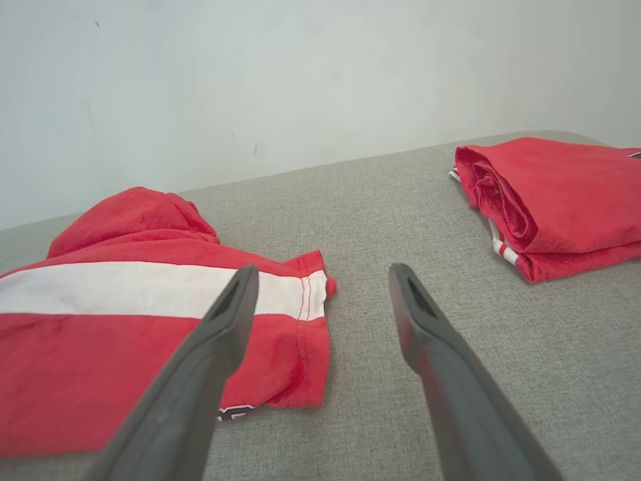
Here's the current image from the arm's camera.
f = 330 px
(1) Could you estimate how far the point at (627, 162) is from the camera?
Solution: 25.3 centimetres
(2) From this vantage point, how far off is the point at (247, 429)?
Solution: 16.9 centimetres
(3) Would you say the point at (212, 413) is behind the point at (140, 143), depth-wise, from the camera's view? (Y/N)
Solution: N
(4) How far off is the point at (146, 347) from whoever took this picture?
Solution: 18.2 centimetres
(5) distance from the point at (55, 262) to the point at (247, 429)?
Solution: 17.1 centimetres
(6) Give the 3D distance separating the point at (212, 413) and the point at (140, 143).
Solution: 68.2 centimetres
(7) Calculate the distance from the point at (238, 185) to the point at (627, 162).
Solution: 41.7 centimetres
